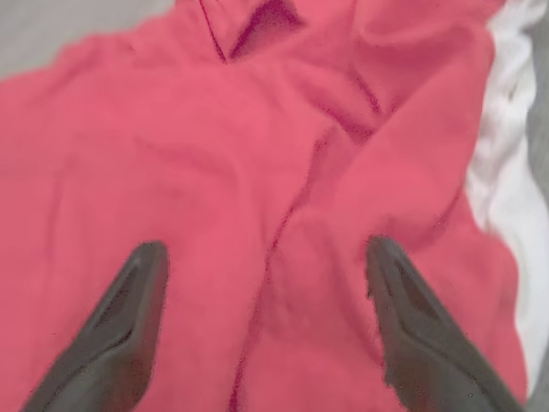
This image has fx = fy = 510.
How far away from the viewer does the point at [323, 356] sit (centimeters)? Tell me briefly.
Approximately 12.2 cm.

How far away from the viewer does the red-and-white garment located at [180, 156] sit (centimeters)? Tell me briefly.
Close to 15.8 cm.

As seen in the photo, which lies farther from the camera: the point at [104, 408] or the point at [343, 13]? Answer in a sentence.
That would be the point at [343, 13].

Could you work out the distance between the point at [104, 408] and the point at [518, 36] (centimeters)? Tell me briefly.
Roughly 17.0 cm.

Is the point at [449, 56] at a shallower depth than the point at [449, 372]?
No.

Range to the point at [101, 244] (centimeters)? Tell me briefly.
Roughly 14.1 cm.

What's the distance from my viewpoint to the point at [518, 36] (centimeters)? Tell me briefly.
17.2 cm or so.

